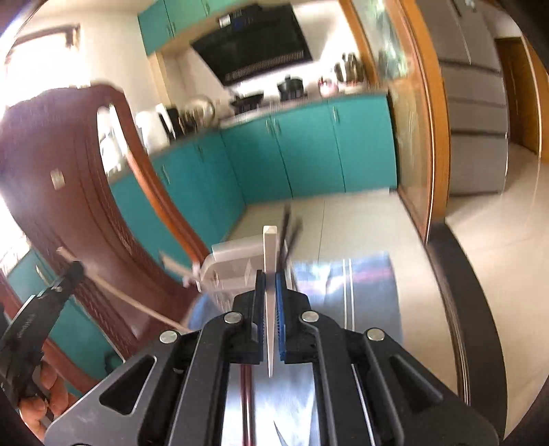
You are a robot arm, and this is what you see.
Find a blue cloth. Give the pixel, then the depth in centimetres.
<360, 292>, 36 centimetres
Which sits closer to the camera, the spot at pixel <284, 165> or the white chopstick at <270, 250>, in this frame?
the white chopstick at <270, 250>
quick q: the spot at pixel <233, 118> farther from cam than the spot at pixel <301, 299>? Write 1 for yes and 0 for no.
1
